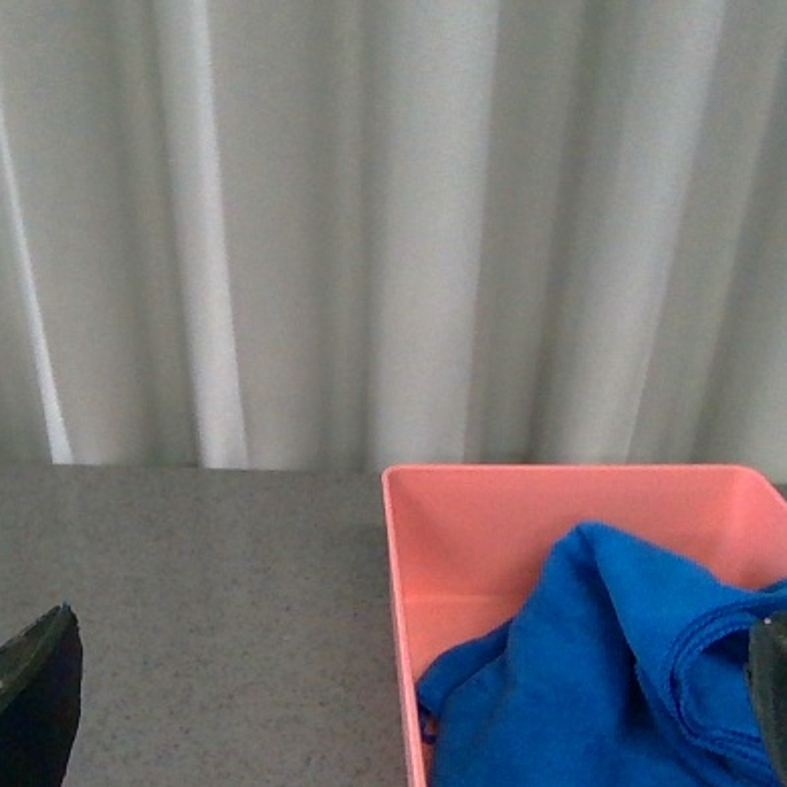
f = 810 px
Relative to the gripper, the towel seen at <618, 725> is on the right.
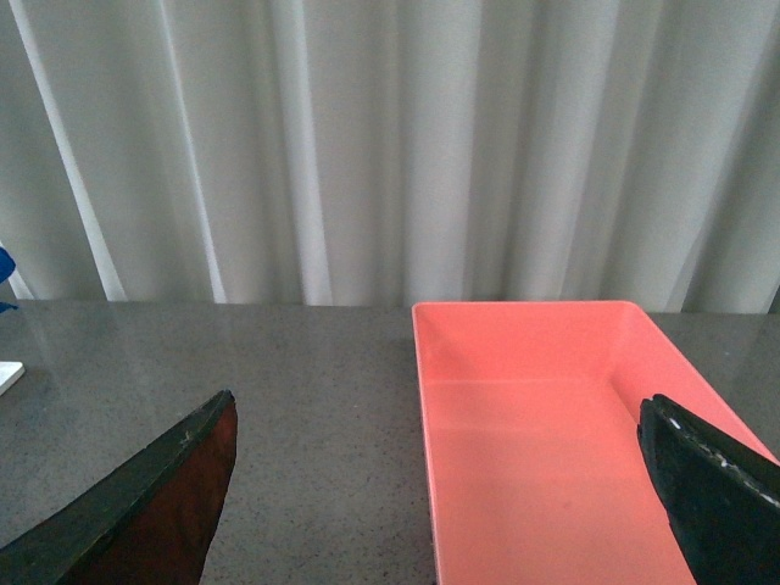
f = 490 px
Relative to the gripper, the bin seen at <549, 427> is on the right.
